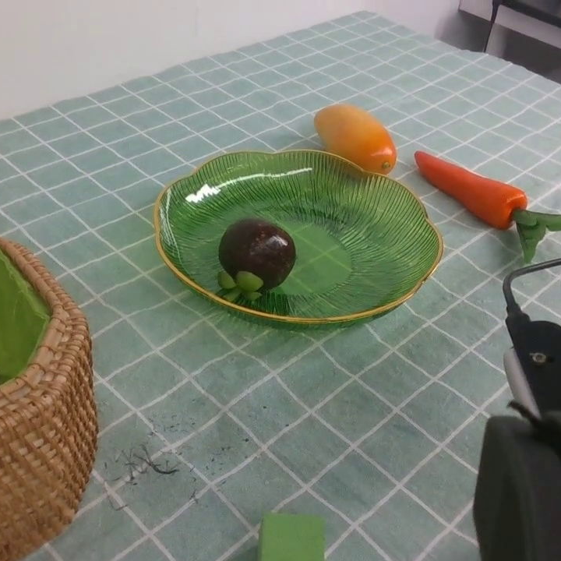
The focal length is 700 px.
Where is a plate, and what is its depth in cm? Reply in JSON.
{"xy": [354, 216], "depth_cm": 69.4}
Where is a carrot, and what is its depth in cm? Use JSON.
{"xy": [495, 201], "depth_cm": 71.5}
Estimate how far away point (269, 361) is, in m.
0.56
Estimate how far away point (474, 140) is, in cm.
89.9
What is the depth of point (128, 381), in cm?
53.3
